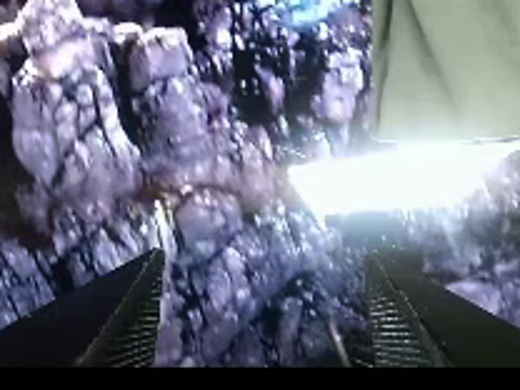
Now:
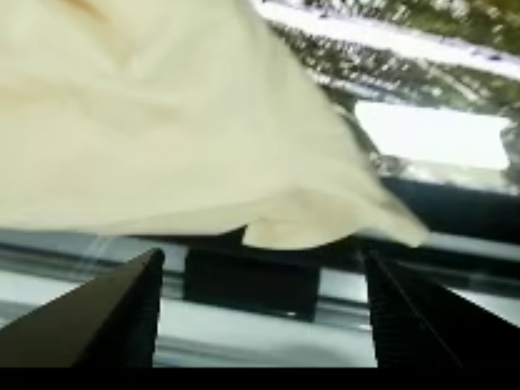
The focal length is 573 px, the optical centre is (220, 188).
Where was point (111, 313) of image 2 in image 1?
on the gripper
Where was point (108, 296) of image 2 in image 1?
on the gripper
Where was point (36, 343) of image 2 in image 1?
on the gripper
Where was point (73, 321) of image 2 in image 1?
on the gripper
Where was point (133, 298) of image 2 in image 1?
on the gripper
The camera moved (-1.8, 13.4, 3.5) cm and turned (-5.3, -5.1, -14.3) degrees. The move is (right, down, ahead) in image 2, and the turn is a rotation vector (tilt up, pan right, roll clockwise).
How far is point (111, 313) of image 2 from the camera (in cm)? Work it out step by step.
Same point in image 1: it moves with the camera, so can't triangulate
Estimated depth ~ 12.7 cm
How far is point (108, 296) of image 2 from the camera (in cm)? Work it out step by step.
Same point in image 1: it moves with the camera, so can't triangulate
Estimated depth ~ 13.5 cm
